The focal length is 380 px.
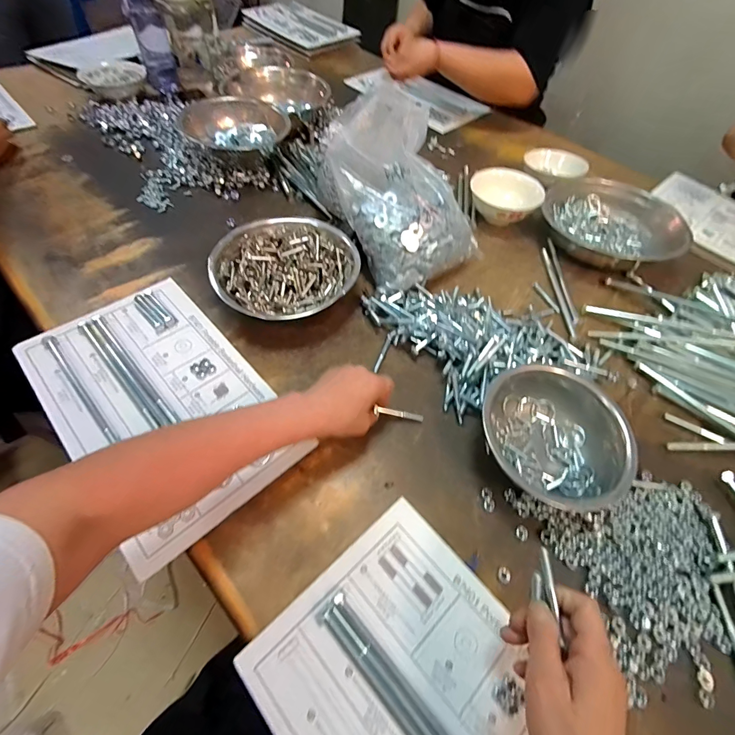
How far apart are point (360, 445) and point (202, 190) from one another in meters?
0.646

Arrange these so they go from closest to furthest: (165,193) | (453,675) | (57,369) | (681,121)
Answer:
(453,675)
(57,369)
(165,193)
(681,121)

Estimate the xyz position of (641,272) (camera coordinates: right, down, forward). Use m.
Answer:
(0.545, -0.190, 0.762)

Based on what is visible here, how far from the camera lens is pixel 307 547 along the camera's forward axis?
41.6cm

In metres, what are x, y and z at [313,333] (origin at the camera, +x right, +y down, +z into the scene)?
(-0.083, -0.051, 0.585)

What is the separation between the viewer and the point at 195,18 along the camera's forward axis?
1036 mm

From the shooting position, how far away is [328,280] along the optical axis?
24.42 inches

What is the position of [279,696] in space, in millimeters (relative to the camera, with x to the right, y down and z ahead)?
(-78, 294, 341)

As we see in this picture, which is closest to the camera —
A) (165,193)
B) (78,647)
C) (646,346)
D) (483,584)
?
(483,584)

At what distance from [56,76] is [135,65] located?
241 millimetres

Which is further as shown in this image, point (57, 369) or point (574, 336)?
point (574, 336)

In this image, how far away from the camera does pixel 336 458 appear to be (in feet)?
1.552

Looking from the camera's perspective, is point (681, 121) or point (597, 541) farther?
point (681, 121)

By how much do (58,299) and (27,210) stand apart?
29.6 cm

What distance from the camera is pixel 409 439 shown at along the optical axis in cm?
49.8

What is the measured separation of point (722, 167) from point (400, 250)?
5.926ft

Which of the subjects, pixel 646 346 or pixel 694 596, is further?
pixel 646 346

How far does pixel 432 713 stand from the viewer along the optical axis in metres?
0.336

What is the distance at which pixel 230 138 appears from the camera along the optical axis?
0.843 meters

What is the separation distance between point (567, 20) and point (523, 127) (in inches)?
12.20

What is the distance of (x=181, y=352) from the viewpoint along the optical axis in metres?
0.540

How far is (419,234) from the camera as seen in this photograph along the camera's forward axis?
59.6cm

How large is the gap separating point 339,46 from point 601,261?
1.235 meters
